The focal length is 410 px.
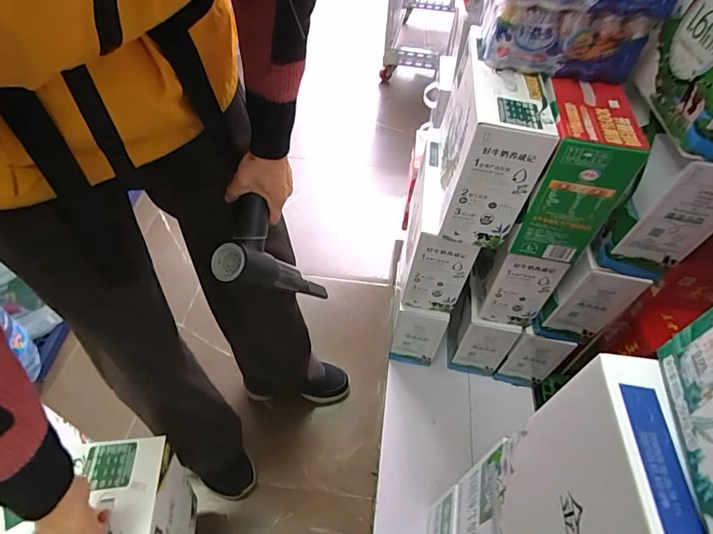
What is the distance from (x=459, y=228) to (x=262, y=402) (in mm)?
658

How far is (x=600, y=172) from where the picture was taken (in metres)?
0.522

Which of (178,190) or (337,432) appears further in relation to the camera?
(337,432)

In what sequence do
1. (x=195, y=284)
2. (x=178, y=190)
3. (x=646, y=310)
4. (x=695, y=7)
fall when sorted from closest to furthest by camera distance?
(x=695, y=7) → (x=178, y=190) → (x=646, y=310) → (x=195, y=284)

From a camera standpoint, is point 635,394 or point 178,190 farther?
point 178,190

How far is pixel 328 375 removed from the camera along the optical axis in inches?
39.28

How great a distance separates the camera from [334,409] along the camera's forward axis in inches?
39.97

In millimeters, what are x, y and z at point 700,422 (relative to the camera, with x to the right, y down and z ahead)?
(194, 87, 231)

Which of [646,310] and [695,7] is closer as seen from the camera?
[695,7]

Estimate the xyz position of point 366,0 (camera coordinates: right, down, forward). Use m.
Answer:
(0.040, -1.102, 1.698)

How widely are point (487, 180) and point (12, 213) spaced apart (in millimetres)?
565

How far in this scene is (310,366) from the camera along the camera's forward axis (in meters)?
0.968

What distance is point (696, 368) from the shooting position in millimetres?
243

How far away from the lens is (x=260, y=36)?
42.2 centimetres

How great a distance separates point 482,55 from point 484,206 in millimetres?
237

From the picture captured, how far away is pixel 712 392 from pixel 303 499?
851 mm

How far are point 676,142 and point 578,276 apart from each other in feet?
0.812

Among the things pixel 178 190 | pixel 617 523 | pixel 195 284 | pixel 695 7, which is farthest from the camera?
pixel 195 284

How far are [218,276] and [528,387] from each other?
29.89 inches

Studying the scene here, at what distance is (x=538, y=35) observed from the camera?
0.573 meters

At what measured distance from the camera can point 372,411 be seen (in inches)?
40.63

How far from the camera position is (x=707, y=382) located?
0.762 ft

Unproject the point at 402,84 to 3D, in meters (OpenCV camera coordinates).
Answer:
(0.303, -1.191, 2.681)
